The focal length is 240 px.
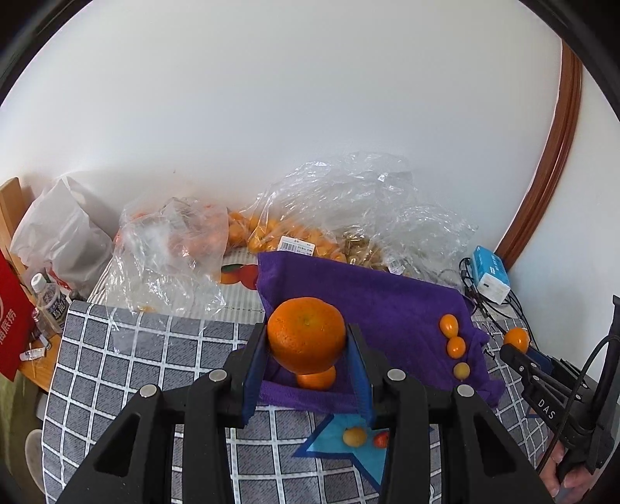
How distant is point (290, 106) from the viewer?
0.322 m

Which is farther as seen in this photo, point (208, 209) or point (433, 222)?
point (433, 222)

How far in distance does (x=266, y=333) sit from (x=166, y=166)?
16.27 inches

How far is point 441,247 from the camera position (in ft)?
1.444

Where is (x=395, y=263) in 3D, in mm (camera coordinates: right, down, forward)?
(155, -10, 393)

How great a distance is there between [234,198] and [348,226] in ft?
0.711

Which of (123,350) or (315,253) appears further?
(315,253)

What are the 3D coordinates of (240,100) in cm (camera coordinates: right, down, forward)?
(-10.7, -27.3, 30.6)

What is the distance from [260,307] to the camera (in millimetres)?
318

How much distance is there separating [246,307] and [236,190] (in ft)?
0.733

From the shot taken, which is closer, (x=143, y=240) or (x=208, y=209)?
(x=143, y=240)

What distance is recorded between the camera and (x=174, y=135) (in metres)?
0.324

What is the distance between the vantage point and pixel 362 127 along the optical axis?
0.353m

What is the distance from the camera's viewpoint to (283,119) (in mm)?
336

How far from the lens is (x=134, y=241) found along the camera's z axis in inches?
10.44

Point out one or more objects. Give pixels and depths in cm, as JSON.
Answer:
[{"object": "yellow fruit", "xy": [353, 436], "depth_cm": 19.5}, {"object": "checked cloth", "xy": [155, 368], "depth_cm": 21.3}, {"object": "purple towel", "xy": [380, 302], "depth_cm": 36.0}, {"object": "red fruit", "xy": [381, 439], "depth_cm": 19.7}]

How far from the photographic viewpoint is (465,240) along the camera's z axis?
37.9 cm

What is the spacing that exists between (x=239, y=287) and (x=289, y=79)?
0.339 metres
